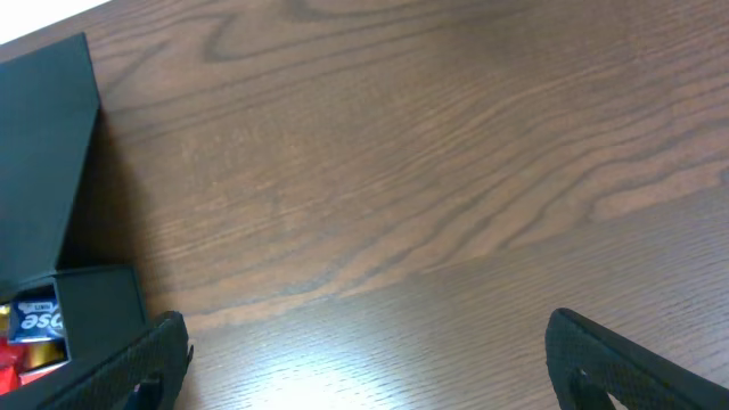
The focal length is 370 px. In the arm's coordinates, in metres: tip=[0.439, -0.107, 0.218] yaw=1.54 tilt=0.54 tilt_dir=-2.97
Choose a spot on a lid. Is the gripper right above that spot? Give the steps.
Lid: pixel (49, 96)
Where the gripper would land: (394, 269)
Gap right in the image ≈ -0.351 m
Gap up in the image ≈ 0.170 m
Image right, in the arm's axes = (cos(yaw), sin(yaw)) = (cos(1.54), sin(1.54)) = (0.031, 1.000)
Image up, in the arm's axes = (-sin(yaw), cos(yaw)) = (-1.000, 0.031)
Move = gap right * image right + gap up * image up = -0.351 * (0.031, 1.000) + 0.170 * (-1.000, 0.031) = (-0.181, -0.346) m
Target = tip + move = (0.439, -0.107) + (-0.181, -0.346) = (0.258, -0.453) m
Length of the move = sqrt((-0.181)^2 + (-0.346)^2) = 0.390 m
Lined up (within 0.02 m)? 0.390 >= 0.02, so no
